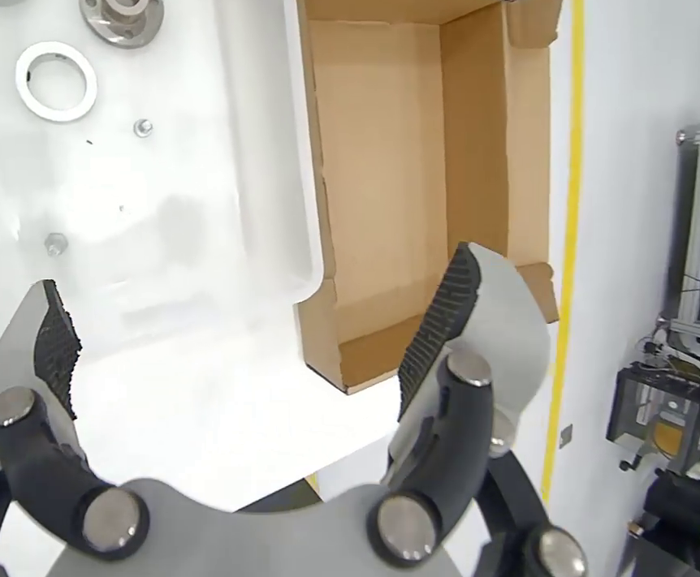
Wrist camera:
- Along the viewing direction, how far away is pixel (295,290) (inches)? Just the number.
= 10.4
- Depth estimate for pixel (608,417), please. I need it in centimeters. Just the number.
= 283.2
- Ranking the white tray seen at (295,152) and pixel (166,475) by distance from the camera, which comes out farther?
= pixel (166,475)
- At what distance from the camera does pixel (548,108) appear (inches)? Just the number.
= 23.3
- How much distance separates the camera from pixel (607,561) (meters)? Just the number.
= 3.724
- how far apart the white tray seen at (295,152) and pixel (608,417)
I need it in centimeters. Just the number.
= 320.3
